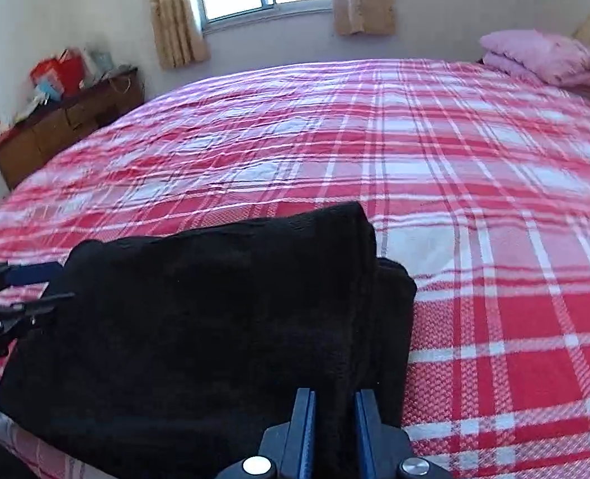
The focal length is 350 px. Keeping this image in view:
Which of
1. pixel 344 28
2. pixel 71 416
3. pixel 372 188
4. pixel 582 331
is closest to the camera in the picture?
pixel 582 331

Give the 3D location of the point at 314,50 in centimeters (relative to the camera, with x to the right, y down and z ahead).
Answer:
(9.5, -129.5, 207.5)

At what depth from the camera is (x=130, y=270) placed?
192 millimetres

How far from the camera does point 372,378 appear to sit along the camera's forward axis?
12.2cm

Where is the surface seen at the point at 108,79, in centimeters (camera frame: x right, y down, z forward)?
(-136.5, -123.8, 205.1)

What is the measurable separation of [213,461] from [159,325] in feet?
0.256

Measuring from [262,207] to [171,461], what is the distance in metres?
0.225

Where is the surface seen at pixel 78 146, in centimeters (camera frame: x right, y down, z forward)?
(-60.0, -28.8, 79.7)

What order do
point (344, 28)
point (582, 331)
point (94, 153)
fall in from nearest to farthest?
point (582, 331) → point (94, 153) → point (344, 28)

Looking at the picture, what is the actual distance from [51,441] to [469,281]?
0.861 feet

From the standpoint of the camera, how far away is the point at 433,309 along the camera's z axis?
16.0 cm

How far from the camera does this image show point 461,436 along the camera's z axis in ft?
0.324

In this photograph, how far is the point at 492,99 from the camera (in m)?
0.601

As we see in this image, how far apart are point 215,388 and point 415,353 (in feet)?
0.298

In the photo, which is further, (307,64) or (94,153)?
(307,64)

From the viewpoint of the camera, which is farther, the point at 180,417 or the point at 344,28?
the point at 344,28

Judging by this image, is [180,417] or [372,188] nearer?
[180,417]

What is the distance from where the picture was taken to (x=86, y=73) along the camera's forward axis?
212.0cm

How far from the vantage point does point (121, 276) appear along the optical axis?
0.628ft

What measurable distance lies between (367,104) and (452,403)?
0.576m

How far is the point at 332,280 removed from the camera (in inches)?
5.88

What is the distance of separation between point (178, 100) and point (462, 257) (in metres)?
1.154

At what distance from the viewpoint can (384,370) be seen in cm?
12.6
